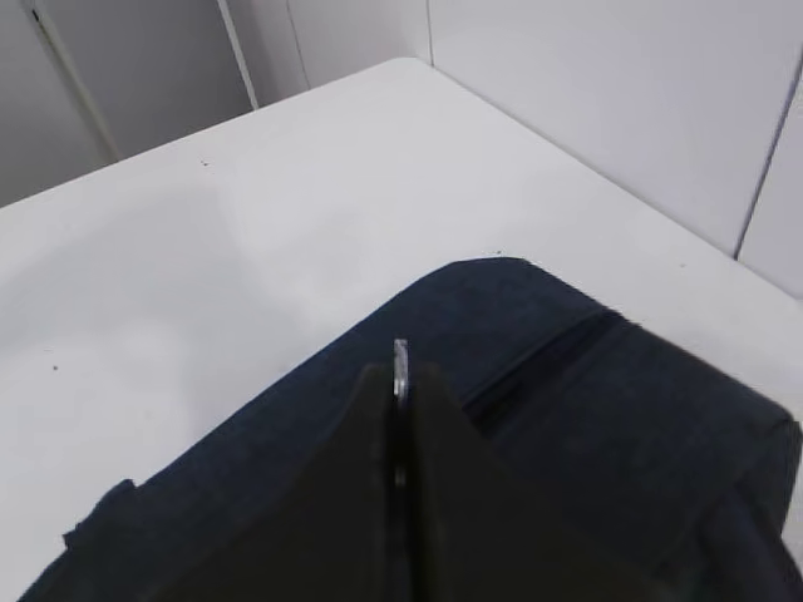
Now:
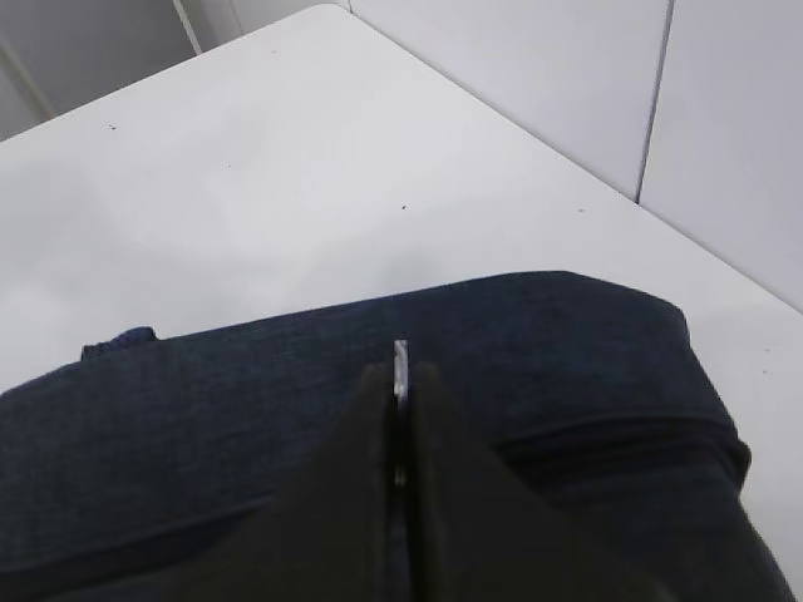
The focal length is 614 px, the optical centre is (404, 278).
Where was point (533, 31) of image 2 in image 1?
[636, 91]
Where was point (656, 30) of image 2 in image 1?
[776, 95]
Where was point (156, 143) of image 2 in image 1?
[247, 181]
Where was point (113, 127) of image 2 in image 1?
[205, 163]
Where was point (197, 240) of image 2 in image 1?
[294, 274]
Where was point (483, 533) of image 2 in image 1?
on the gripper
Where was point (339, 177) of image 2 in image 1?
[431, 221]
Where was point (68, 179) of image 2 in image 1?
[163, 212]
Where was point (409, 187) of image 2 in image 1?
[502, 233]
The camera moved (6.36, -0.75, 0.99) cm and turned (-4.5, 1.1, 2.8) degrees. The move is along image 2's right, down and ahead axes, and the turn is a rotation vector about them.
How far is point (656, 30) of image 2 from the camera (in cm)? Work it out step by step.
In image 1: (776, 95)
Lens distortion: small
Corrected for the turn = (776, 95) rotated by (4.5, -1.1, -2.8) degrees = (760, 25)
Parallax in x = 760 - 656 = 104 px
Pixels from centre = 760 - 404 = 356 px
Depth = (focal length · move right - pixels from centre · move ahead) / parallax = (614 · 6.36 - 356 · 0.99) / 104 = (3905.04 - 352.44) / 104 = 3552.6 / 104 = 34.2 cm
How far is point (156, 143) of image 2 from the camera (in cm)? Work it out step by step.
In image 1: (247, 181)
Lens distortion: small
Corrected for the turn = (247, 181) rotated by (4.5, -1.1, -2.8) degrees = (226, 139)
Parallax in x = 226 - 156 = 70 px
Pixels from centre = 226 - 404 = -178 px
Depth = (focal length · move right - pixels from centre · move ahead) / parallax = (614 · 6.36 - (-178) · 0.99) / 70 = (3905.04 - (-176.22)) / 70 = 4081.26 / 70 = 58.3 cm
